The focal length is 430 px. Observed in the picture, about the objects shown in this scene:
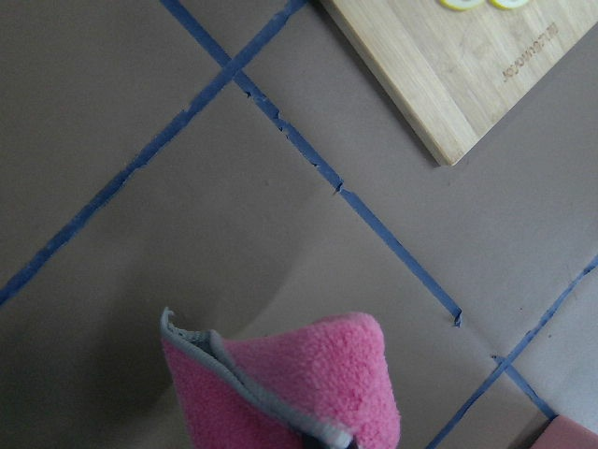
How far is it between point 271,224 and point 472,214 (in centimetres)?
19.3

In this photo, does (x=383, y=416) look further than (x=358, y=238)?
No

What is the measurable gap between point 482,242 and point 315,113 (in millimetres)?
207

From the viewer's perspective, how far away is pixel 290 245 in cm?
36.5

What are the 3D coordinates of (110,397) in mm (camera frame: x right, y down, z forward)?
(-151, 136, 347)

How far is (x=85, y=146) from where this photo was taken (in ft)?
1.011

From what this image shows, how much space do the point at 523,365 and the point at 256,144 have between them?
0.368 m

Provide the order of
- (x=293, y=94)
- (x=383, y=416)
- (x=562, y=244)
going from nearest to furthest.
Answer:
(x=383, y=416) < (x=293, y=94) < (x=562, y=244)

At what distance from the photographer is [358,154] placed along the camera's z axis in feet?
1.200

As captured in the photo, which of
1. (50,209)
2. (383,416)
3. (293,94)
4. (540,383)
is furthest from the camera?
(540,383)

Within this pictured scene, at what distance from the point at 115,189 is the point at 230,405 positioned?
0.180 meters

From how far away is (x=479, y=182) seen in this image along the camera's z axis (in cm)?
40.5

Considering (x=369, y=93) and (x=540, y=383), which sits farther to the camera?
(x=540, y=383)

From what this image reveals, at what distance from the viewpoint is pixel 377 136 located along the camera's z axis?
14.47 inches

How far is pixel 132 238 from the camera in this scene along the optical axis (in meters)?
0.329

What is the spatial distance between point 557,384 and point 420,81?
1.228ft

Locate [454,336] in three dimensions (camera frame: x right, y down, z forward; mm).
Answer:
(154, 108, 431)

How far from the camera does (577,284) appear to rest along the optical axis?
0.465 meters

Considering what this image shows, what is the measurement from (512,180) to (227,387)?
0.329 meters

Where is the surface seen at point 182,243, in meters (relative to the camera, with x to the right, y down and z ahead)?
(-0.091, 0.013, 0.340)

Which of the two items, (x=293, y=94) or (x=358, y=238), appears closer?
(x=293, y=94)

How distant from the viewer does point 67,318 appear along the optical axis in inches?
12.88

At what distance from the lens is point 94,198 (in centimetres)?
31.7
